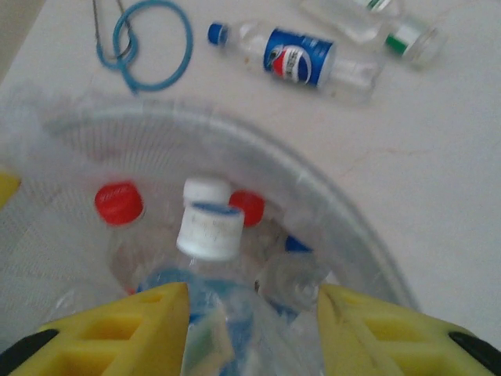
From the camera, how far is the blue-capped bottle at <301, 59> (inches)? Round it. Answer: Around 15 in
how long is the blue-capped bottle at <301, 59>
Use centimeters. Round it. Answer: Around 23 cm
